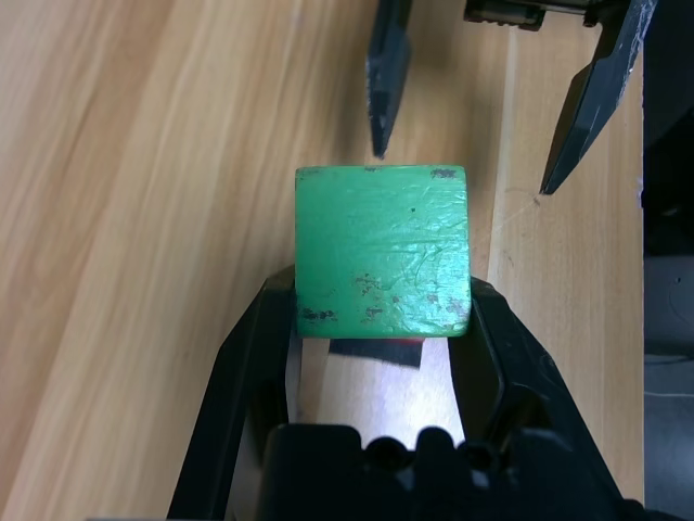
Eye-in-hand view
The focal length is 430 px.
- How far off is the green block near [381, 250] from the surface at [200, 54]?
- It's about 9.4 inches.
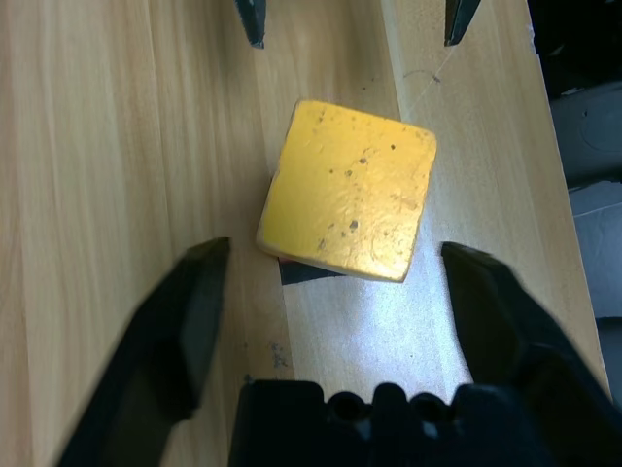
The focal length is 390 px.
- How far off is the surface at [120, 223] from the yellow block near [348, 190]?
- It's about 6.4 inches.
